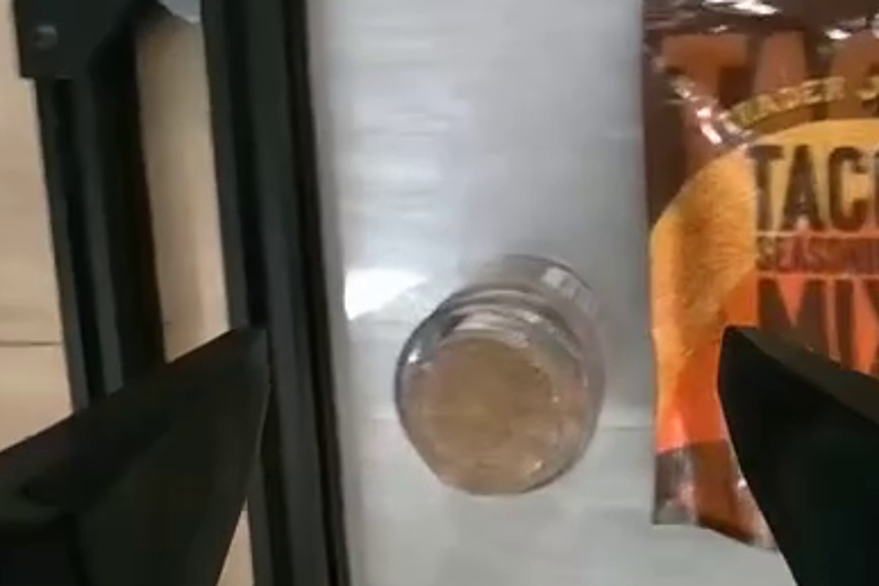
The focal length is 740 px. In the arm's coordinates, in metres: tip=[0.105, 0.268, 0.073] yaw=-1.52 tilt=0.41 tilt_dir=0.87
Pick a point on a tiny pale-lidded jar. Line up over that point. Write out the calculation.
Tiny pale-lidded jar: pixel (496, 378)
Where the gripper would land: (539, 323)
Gap right in the picture ~ -0.005 m
Gap up in the picture ~ -0.009 m
Picture right, in the arm's axes = (cos(yaw), sin(yaw)) = (cos(-1.52), sin(-1.52)) = (0.051, -0.999)
Picture up, in the arm's axes = (-sin(yaw), cos(yaw)) = (0.999, 0.051)
Move = gap right * picture right + gap up * picture up = -0.005 * (0.051, -0.999) + (-0.009) * (0.999, 0.051) = (-0.009, 0.005) m
Goal = tip + move = (0.105, 0.268) + (-0.009, 0.005) = (0.096, 0.273) m
Length of the move = sqrt((-0.009)**2 + 0.005**2) = 0.010 m
Lined up to begin with (within 0.02 m)? 0.010 < 0.02, so yes
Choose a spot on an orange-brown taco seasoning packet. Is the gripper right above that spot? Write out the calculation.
Orange-brown taco seasoning packet: pixel (850, 230)
Where the gripper would land: (539, 323)
Gap right in the picture ~ 0.062 m
Gap up in the picture ~ 0.016 m
Picture right, in the arm's axes = (cos(yaw), sin(yaw)) = (cos(-1.52), sin(-1.52)) = (0.051, -0.999)
Picture up, in the arm's axes = (-sin(yaw), cos(yaw)) = (0.999, 0.051)
Move = gap right * picture right + gap up * picture up = 0.062 * (0.051, -0.999) + 0.016 * (0.999, 0.051) = (0.019, -0.061) m
Goal = tip + move = (0.105, 0.268) + (0.019, -0.061) = (0.124, 0.207) m
Length of the move = sqrt(0.019**2 + (-0.061)**2) = 0.064 m
Lined up (within 0.02 m)? 0.064 >= 0.02, so no
